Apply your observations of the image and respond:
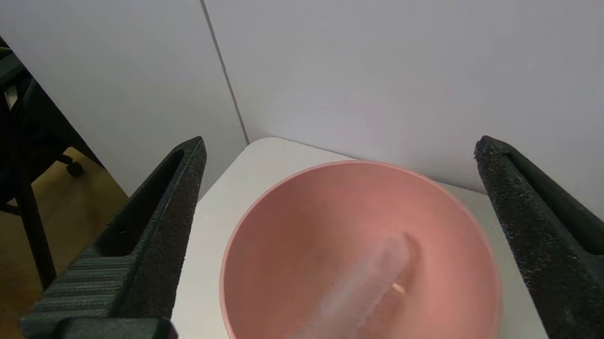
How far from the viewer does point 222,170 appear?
0.512 metres

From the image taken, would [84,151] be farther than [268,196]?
Yes

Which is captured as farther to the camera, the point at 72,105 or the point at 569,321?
the point at 72,105

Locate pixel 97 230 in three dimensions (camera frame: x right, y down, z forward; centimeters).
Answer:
(-77.9, 23.2, 137.9)

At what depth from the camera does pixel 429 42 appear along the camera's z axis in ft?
0.769

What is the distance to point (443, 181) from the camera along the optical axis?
32.1cm

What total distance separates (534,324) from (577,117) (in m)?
0.139

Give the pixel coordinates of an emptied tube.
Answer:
(360, 288)

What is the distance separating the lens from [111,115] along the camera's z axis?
1.803 feet

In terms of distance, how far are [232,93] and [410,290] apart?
0.836 feet

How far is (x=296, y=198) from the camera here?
25.3cm

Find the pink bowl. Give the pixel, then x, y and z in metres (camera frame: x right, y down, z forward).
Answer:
(294, 228), at (-0.006, 0.043, 0.262)

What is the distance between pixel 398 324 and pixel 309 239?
84 millimetres

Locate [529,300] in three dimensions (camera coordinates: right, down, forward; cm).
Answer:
(15.7, 9.1, 24.2)

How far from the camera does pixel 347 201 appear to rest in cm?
26.3

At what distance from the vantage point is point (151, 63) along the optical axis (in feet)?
1.306

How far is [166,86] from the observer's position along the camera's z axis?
0.420 metres

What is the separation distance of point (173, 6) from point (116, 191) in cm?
138.0

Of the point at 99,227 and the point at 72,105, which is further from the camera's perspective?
the point at 99,227
